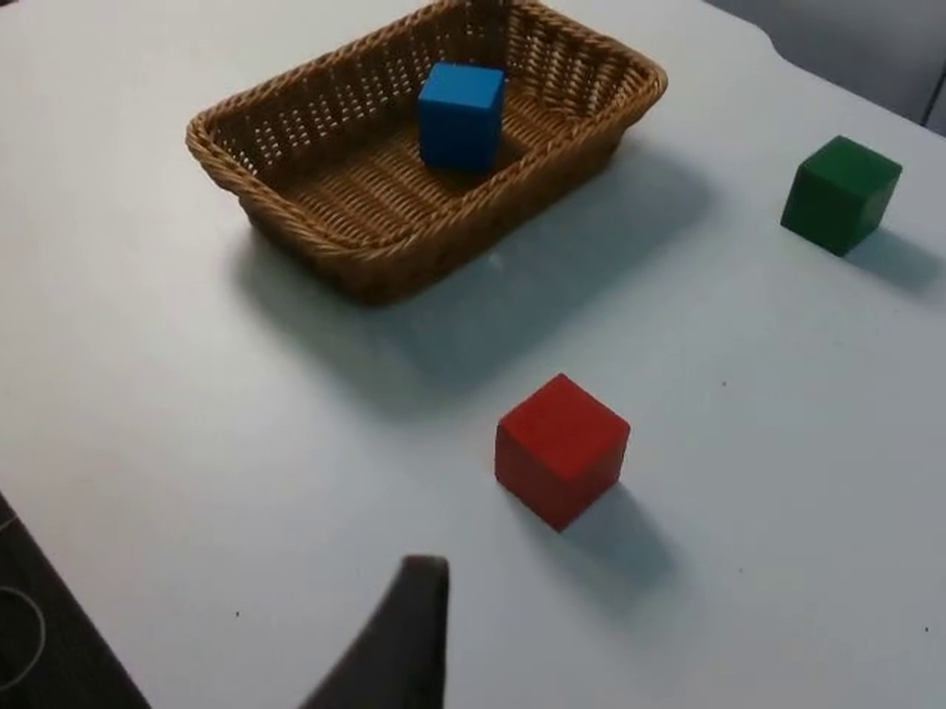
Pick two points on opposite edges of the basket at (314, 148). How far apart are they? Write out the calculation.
True size ~ 29.0 cm
Edge pixels: (259, 226), (621, 45)
Size in the image = sqrt((621 - 259)**2 + (226 - 45)**2) = 405 px
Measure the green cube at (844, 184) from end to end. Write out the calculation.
True size ~ 6.8 cm
Edge pixels: (817, 242), (863, 146)
Size in the image = sqrt((863 - 817)**2 + (242 - 146)**2) = 106 px
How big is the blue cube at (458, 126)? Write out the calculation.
True size ~ 7.1 cm
Edge pixels: (456, 168), (463, 65)
Size in the image = sqrt((463 - 456)**2 + (168 - 65)**2) = 103 px
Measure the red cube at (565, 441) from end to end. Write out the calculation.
True size ~ 6.6 cm
Edge pixels: (517, 497), (599, 404)
Size in the image = sqrt((599 - 517)**2 + (497 - 404)**2) = 124 px
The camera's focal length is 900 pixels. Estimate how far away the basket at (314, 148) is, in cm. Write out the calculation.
Distance from the camera = focal length * true size / size in the image = 900 * 29.0 / 405 = 64.4 cm
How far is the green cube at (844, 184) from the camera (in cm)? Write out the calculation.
Distance from the camera = focal length * true size / size in the image = 900 * 6.8 / 106 = 57.7 cm
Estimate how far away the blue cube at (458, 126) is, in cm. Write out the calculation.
Distance from the camera = focal length * true size / size in the image = 900 * 7.1 / 103 = 62.0 cm
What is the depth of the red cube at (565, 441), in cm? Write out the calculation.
Distance from the camera = focal length * true size / size in the image = 900 * 6.6 / 124 = 47.9 cm
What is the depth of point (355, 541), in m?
0.466
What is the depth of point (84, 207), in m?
0.636
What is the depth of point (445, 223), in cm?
52.4
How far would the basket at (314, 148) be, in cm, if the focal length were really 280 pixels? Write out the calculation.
Distance from the camera = focal length * true size / size in the image = 280 * 29.0 / 405 = 20.0 cm
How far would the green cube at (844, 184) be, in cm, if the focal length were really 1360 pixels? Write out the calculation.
Distance from the camera = focal length * true size / size in the image = 1360 * 6.8 / 106 = 87.2 cm
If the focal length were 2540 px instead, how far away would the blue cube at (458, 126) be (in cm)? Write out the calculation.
Distance from the camera = focal length * true size / size in the image = 2540 * 7.1 / 103 = 175.1 cm
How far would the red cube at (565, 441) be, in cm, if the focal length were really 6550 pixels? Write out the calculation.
Distance from the camera = focal length * true size / size in the image = 6550 * 6.6 / 124 = 348.6 cm
